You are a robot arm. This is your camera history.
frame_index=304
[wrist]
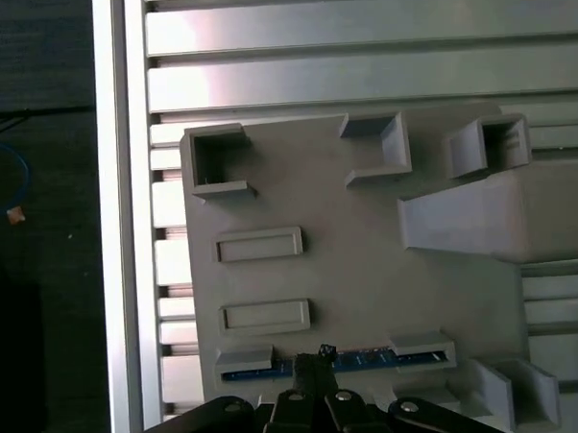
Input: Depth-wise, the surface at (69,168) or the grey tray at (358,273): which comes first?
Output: the grey tray at (358,273)
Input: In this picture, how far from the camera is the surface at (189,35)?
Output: 26.3 centimeters
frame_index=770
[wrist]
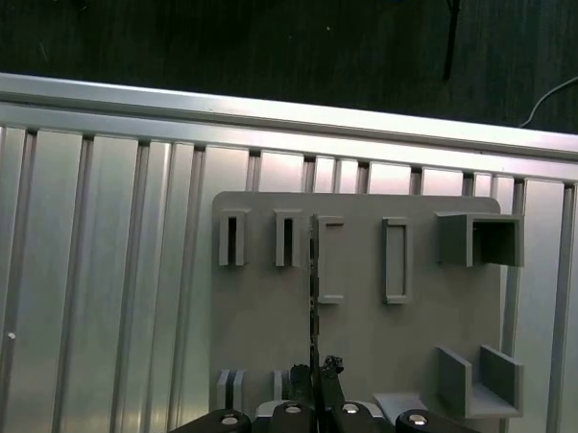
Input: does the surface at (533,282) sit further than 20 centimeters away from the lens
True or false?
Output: true
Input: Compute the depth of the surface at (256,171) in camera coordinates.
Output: 27.5 centimeters
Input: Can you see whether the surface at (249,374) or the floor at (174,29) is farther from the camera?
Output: the floor at (174,29)
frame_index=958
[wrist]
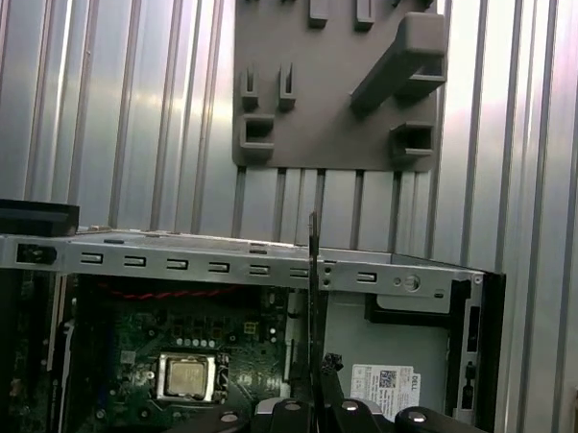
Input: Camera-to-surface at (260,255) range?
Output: 21.3 centimeters
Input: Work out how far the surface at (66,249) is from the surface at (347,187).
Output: 26.1 centimeters
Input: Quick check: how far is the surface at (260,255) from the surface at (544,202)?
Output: 34.6 centimeters
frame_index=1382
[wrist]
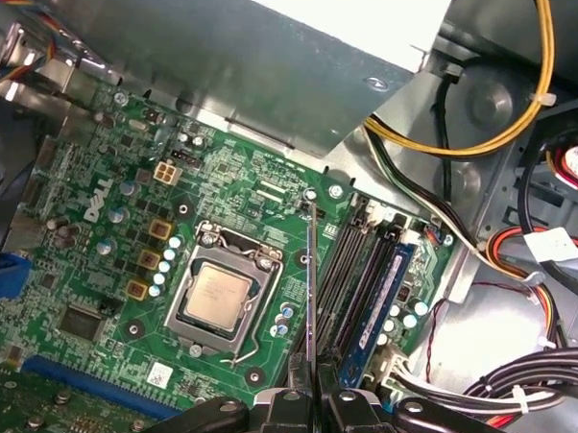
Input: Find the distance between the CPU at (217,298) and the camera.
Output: 21.4 centimeters
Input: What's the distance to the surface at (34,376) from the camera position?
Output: 20.0 centimeters
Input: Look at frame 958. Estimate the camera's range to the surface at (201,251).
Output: 20.9 centimeters
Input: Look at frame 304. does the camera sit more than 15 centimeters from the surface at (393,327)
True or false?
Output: true
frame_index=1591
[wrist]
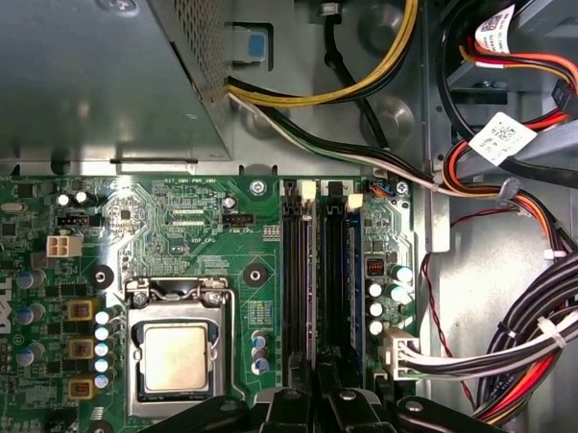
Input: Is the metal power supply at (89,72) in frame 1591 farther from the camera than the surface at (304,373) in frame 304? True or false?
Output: false
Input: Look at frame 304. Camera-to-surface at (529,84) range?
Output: 25.9 centimeters
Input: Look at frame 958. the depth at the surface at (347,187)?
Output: 38.5 centimeters
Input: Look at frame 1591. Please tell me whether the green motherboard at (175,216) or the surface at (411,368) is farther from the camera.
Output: the green motherboard at (175,216)
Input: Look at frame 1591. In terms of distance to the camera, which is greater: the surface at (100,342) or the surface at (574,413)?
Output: the surface at (574,413)
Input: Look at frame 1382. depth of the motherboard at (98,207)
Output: 21.6 centimeters
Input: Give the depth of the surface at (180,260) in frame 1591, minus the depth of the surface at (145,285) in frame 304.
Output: -7.1 centimeters
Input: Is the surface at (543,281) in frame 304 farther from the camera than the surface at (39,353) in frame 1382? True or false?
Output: true
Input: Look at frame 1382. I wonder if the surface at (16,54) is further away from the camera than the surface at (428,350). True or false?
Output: false
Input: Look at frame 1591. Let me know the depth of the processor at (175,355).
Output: 17.9 centimeters
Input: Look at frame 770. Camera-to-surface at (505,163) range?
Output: 28.3 centimeters
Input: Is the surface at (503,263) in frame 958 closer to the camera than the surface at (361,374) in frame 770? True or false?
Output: false
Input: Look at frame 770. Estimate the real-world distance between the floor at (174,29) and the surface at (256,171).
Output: 101.1 centimeters
